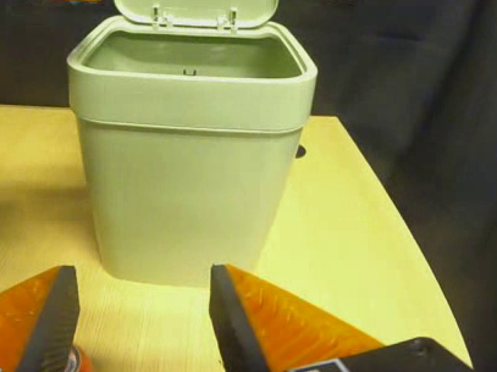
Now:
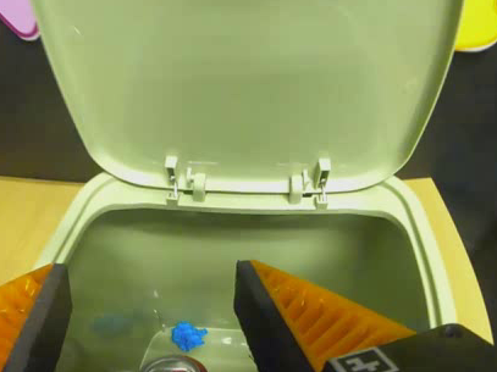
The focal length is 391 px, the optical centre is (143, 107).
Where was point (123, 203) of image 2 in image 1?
[127, 29]
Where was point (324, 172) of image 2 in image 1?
[234, 13]
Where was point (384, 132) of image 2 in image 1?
out of view
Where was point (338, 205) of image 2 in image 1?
[244, 33]
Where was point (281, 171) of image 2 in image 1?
[212, 15]
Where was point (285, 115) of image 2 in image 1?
out of view
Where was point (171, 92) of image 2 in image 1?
out of view
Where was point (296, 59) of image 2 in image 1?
out of view
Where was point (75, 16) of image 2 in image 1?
out of view
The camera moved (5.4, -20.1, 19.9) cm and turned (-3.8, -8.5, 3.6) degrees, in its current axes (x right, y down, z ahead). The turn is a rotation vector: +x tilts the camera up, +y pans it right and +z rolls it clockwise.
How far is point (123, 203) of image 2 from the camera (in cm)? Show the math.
In image 1: (127, 29)
Lens distortion: too large to triangulate
Estimated depth ≈ 23.9 cm
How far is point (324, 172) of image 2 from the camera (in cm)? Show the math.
In image 1: (234, 13)
Lens distortion: too large to triangulate
Estimated depth ≈ 20.5 cm
